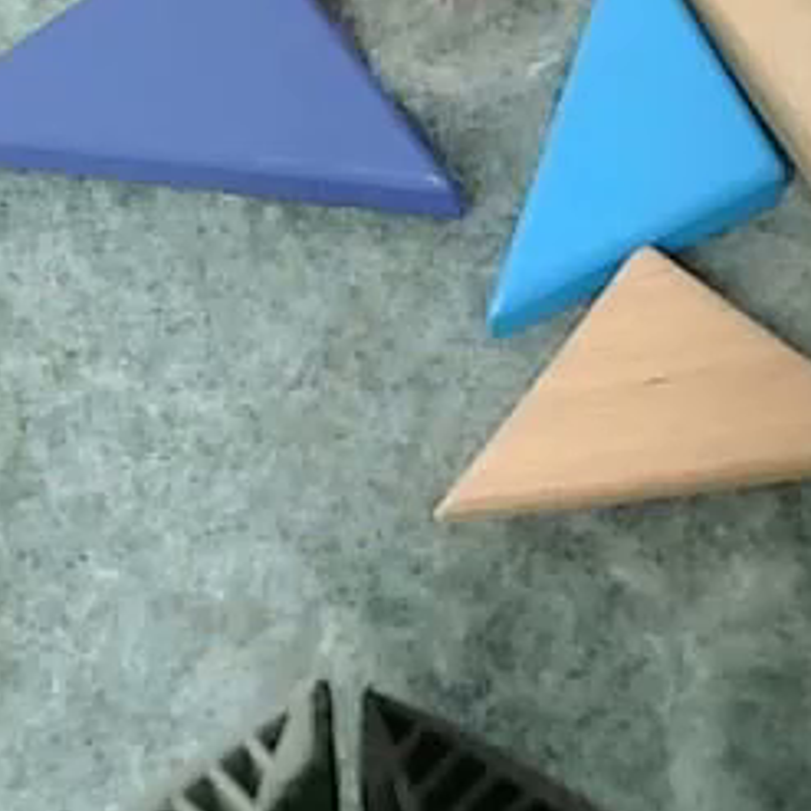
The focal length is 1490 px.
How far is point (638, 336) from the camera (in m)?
0.146
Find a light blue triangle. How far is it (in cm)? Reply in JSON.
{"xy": [658, 149], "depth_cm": 15.2}
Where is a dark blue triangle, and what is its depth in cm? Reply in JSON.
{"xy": [198, 70], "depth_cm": 16.1}
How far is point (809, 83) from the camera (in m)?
0.151
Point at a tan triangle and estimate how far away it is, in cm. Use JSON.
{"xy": [671, 395], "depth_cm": 14.4}
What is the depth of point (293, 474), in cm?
15.9
